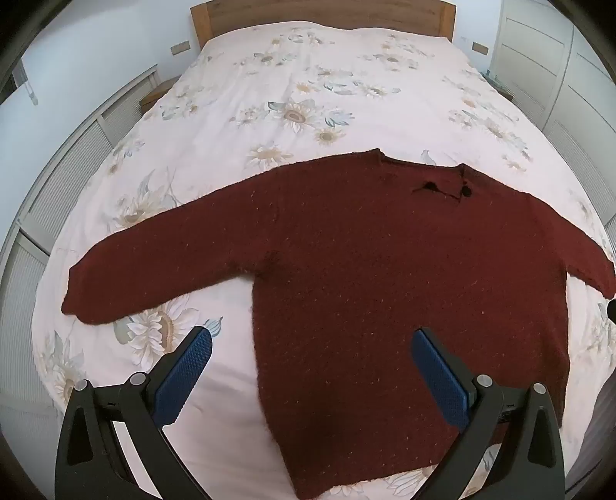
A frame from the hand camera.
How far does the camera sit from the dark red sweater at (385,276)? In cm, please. 26.2 centimeters
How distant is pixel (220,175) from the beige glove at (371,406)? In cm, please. I'd need a view that shows the beige glove, and this one doesn't.
